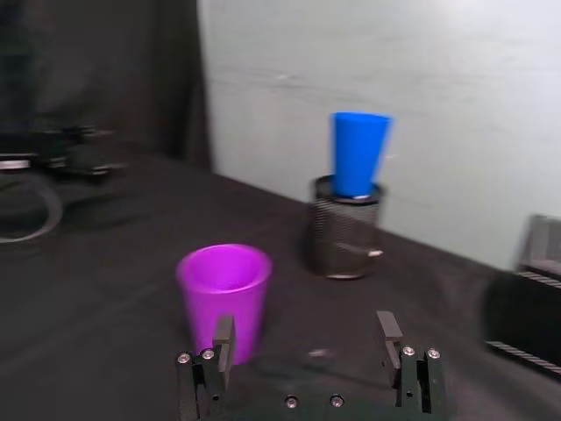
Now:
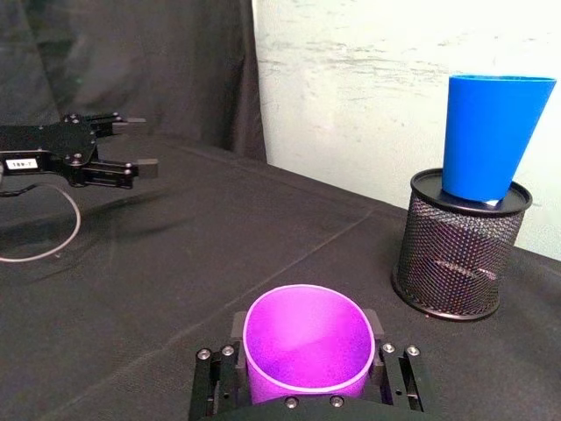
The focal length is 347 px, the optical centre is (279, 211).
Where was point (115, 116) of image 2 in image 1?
[85, 128]
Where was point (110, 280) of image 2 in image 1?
[83, 258]
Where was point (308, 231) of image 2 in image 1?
[245, 223]
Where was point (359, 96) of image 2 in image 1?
[294, 116]
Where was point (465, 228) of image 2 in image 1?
[343, 213]
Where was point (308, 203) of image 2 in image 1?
[246, 203]
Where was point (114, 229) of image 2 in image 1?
[81, 222]
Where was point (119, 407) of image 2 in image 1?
[103, 334]
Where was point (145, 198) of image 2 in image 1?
[105, 198]
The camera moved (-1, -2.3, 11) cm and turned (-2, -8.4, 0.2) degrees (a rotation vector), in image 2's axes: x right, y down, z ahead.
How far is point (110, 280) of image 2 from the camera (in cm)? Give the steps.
In image 1: (83, 258)
Lens distortion: small
Corrected for the turn = (83, 258) rotated by (2, 8.4, -0.2) degrees = (146, 244)
Disparity in x = 146 − 110 = 36 px
Pixels from centre = 146 − 279 = -133 px
Depth = (focal length × move right − pixels from centre × move ahead) / disparity = (347 × (-1) − (-133) × 11) / 36 = (-347 − (-1463)) / 36 = 1116 / 36 = 31.0 cm
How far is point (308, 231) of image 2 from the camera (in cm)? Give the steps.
In image 1: (245, 223)
Lens distortion: small
Corrected for the turn = (245, 223) rotated by (2, 8.4, -0.2) degrees = (296, 211)
Disparity in y = 211 − 231 = -20 px
Pixels from centre = 211 − 211 = 0 px
Depth = (focal length × move down − pixels from centre × move ahead) / disparity = (347 × (-2.3) − 0 × 11) / (-20) = (-798.1 − 0) / (-20) = -798.1 / (-20) = 39.9 cm
